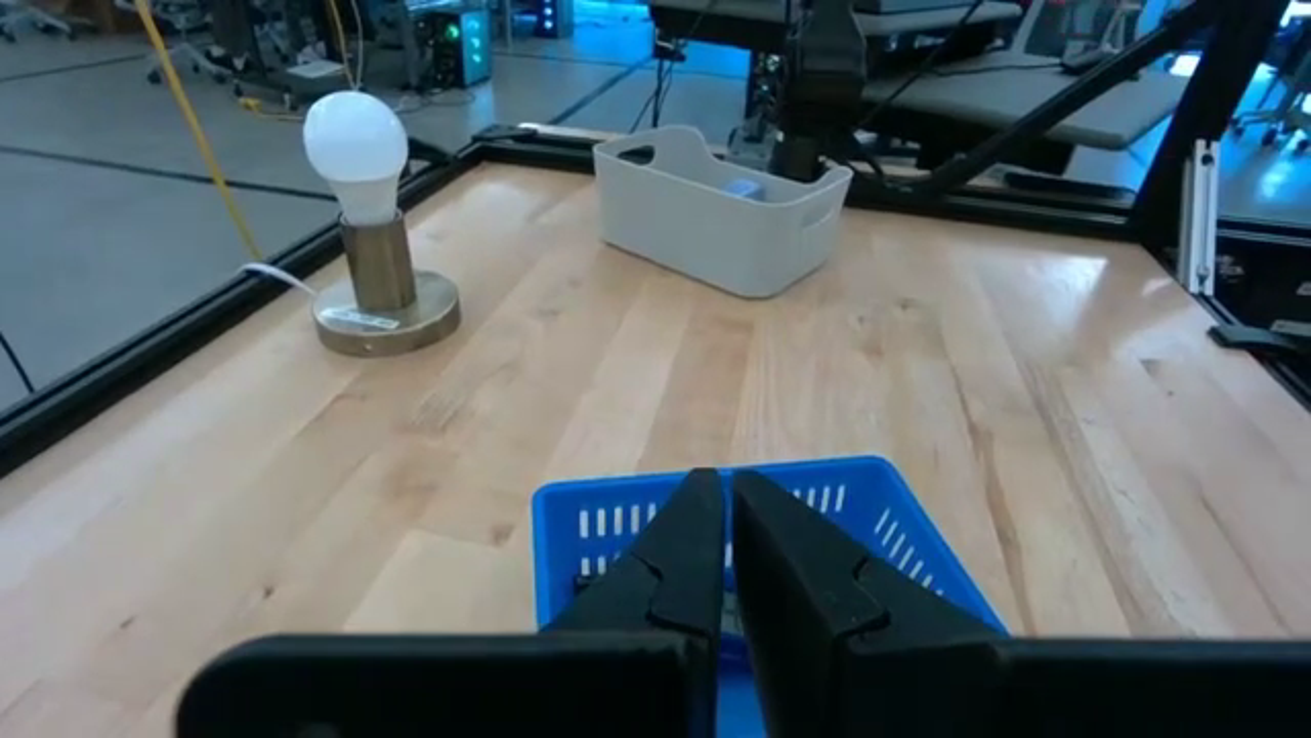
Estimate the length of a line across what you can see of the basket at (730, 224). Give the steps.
Real size ≈ 21.2 cm
Opposite edges: (599, 181), (834, 243)
Apparent size = √((834 - 599)² + (243 - 181)²) = 243 px
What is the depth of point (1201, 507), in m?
0.361
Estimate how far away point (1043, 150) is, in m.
0.869
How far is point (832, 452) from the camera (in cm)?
38.4
